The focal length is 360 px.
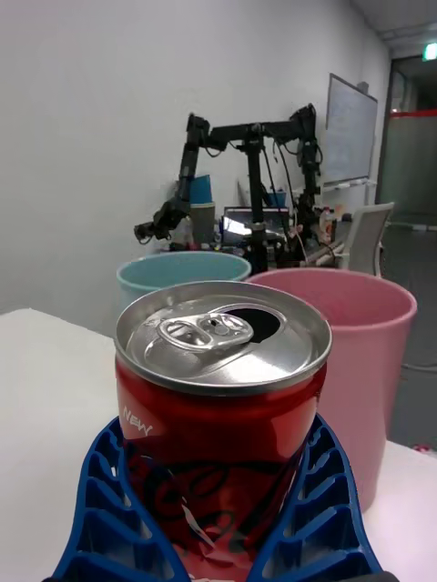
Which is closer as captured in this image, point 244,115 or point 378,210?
point 378,210

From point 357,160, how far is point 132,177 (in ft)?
10.117

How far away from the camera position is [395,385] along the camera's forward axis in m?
0.323

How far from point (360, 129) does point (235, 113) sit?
2.090 metres

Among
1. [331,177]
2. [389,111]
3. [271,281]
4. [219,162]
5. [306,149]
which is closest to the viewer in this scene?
[271,281]

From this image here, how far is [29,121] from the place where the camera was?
138.3 centimetres

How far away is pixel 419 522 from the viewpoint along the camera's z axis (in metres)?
0.353

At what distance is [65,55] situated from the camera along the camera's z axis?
1.452m

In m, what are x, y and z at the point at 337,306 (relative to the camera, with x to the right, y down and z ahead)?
(0.140, 0.015, 0.409)

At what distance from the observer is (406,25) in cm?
466.0

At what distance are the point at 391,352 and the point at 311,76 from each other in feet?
12.448

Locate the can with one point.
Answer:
(221, 409)

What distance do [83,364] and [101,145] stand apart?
1323mm

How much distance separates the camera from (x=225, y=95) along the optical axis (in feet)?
7.628

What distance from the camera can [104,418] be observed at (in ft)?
1.685

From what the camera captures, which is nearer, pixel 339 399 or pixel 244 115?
pixel 339 399

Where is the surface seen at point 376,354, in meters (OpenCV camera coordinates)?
(0.129, 0.048, 0.285)

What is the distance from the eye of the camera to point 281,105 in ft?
9.718
